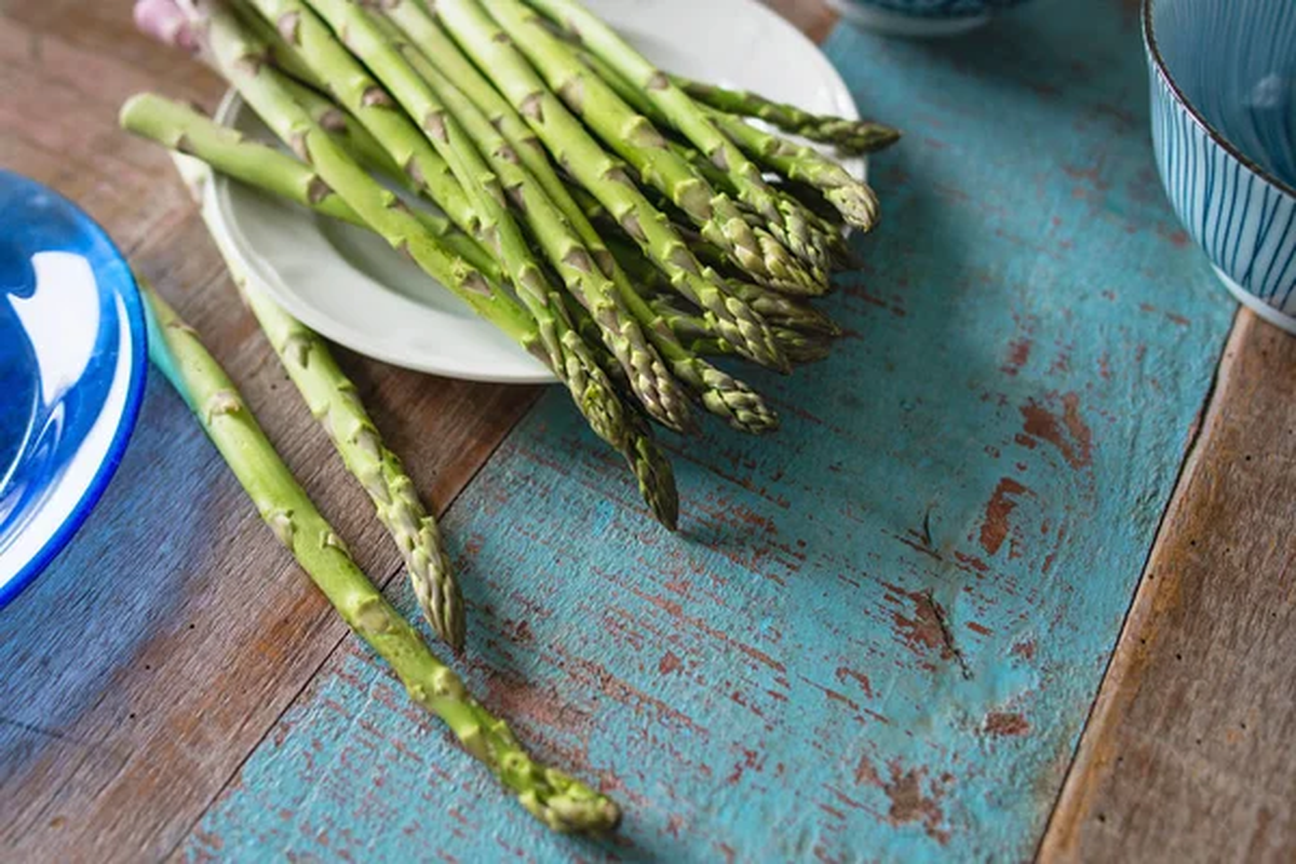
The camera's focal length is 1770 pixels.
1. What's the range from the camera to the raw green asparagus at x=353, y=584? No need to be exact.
Maybe 44 centimetres.
